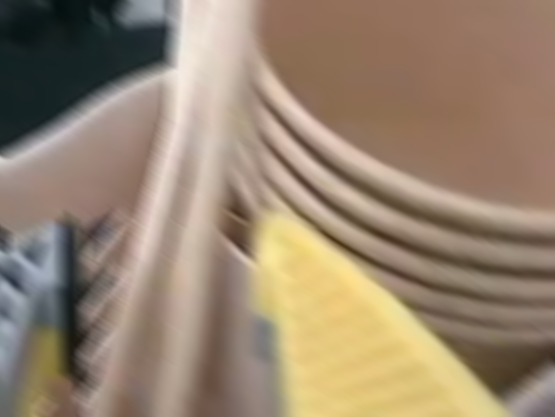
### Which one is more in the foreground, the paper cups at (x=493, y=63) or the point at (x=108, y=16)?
The paper cups at (x=493, y=63)

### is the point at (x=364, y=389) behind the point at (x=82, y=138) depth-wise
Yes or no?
No

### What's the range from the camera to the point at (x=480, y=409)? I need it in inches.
Approximately 3.9 in

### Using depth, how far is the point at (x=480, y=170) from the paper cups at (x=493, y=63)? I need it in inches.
Approximately 0.9 in

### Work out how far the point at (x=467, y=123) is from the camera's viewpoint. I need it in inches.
Approximately 7.7 in

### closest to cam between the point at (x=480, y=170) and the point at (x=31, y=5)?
The point at (x=480, y=170)

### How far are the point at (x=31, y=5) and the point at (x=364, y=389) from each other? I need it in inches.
Approximately 48.9 in

